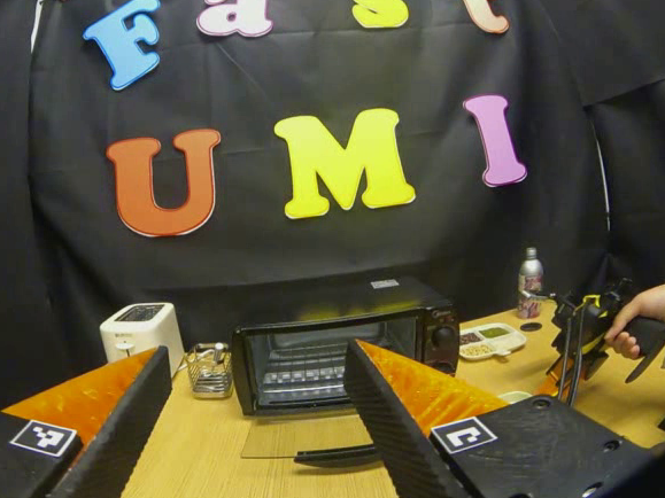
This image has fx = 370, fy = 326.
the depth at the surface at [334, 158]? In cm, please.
That's 91.1cm.
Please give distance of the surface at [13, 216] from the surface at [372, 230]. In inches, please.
36.6in or so.
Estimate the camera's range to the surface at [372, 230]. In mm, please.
Looks like 924mm.
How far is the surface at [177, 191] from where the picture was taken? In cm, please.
86.4cm or so.
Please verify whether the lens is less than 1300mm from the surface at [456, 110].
yep
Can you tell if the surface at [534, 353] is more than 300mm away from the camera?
yep
